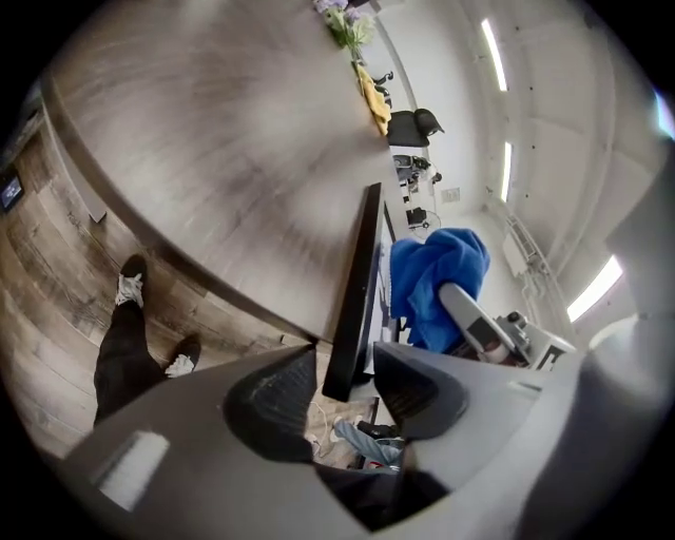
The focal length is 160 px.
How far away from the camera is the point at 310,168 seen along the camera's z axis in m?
0.075

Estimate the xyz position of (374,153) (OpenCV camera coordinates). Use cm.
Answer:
(6.0, -20.4, 24.5)

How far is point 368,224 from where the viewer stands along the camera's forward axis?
0.138 m

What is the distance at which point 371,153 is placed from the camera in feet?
0.727

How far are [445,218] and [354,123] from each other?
5.328 metres

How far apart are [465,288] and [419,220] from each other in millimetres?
4714

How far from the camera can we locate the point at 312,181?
7.6 cm

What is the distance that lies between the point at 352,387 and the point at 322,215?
95mm

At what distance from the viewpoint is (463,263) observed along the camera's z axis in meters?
0.126

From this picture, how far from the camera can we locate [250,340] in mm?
745

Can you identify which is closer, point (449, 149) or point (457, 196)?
point (449, 149)

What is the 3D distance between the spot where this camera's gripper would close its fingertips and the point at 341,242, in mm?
71

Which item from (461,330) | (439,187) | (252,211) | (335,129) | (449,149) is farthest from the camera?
(439,187)

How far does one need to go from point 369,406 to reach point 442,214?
17.475 ft

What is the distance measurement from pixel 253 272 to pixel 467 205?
5.684 meters

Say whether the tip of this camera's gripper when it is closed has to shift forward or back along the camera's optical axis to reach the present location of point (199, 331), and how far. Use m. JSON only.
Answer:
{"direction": "forward", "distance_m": 0.417}

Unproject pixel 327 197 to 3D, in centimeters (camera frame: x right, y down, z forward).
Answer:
(-0.8, -4.1, 8.8)

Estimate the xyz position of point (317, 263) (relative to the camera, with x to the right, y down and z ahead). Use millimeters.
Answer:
(-11, -2, 76)

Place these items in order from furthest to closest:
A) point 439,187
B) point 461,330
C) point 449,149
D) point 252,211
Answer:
point 439,187 → point 449,149 → point 461,330 → point 252,211

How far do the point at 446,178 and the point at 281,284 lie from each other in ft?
16.646

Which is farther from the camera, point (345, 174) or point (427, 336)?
point (427, 336)

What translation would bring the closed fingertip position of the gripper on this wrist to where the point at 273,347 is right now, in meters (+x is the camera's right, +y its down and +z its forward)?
(-0.421, 0.438, 0.760)

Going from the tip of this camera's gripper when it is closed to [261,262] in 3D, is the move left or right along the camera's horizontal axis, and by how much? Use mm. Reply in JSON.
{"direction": "left", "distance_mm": 34}

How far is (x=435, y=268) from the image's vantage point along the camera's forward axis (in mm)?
140

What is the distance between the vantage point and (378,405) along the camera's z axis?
2.205m

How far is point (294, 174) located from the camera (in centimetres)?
6.4

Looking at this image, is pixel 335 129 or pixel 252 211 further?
pixel 335 129
